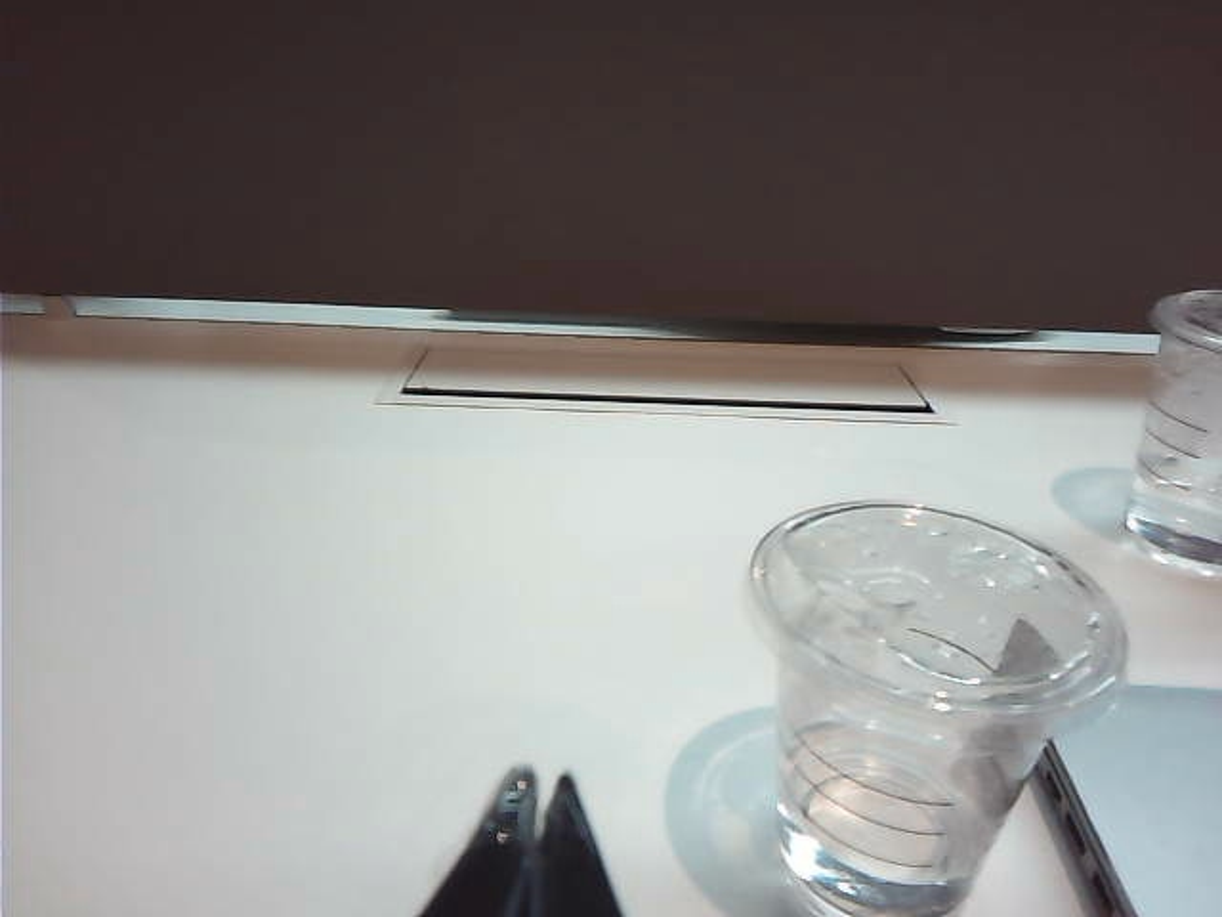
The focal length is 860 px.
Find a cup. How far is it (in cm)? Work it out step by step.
Position in the image: (1173, 516)
Edge pixels: (1174, 297), (1174, 564)
Apparent span = 564 - 297 = 267 px
Actual span ≈ 13.8 cm
Distance from the camera = focal length · actual span / apparent span = 860 · 13.8 / 267 = 44.4 cm
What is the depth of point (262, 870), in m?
0.285
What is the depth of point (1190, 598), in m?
0.431
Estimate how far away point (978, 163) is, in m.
0.679
